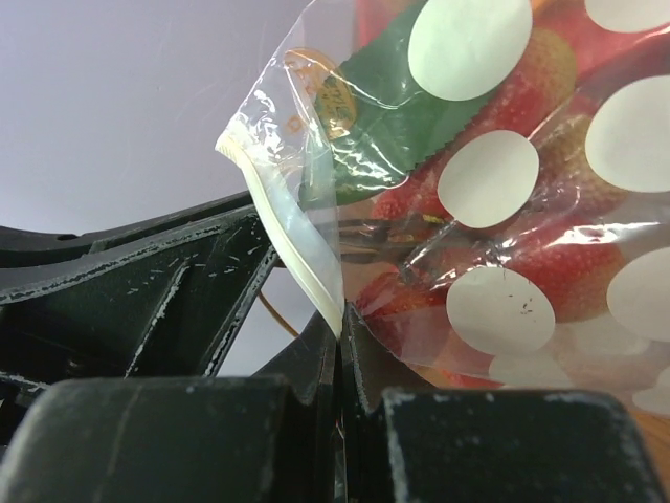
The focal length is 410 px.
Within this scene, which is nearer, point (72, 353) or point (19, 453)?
point (19, 453)

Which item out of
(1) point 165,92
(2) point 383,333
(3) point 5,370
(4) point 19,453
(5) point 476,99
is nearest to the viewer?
(4) point 19,453

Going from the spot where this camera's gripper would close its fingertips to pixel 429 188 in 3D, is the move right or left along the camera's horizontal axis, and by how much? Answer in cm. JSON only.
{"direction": "right", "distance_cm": 3.3}

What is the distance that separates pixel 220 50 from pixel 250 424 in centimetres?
57.7

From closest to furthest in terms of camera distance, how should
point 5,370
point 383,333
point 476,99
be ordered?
point 5,370 < point 476,99 < point 383,333

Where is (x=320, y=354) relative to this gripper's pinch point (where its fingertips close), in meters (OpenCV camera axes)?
(-0.004, 0.004, -0.056)

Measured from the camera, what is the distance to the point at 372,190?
15.1cm

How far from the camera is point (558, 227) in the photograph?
146mm

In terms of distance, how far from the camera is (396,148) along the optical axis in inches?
5.72

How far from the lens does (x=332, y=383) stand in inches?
3.05

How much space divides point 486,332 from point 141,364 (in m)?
0.121

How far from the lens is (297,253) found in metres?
0.124

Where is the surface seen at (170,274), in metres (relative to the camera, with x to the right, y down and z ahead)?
(-0.052, 0.005, 0.123)

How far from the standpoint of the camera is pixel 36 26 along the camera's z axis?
0.430m

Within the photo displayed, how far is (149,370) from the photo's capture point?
13.1 centimetres

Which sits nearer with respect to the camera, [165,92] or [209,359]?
[209,359]

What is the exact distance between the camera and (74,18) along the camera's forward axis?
44.2 centimetres

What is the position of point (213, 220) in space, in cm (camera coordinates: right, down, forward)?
(-3.9, -1.1, 12.5)

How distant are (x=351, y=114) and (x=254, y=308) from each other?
571 mm

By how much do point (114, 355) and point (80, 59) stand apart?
47.2cm

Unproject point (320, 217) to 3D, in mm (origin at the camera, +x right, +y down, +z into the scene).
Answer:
(-7, -13, 135)

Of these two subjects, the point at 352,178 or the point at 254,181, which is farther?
the point at 352,178

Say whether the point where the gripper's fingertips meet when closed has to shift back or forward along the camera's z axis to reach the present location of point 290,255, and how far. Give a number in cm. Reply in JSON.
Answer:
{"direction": "back", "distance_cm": 2.6}

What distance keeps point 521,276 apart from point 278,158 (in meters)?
0.095

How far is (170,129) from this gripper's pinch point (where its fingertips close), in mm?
470

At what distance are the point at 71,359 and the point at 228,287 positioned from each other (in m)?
0.052

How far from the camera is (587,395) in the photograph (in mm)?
33
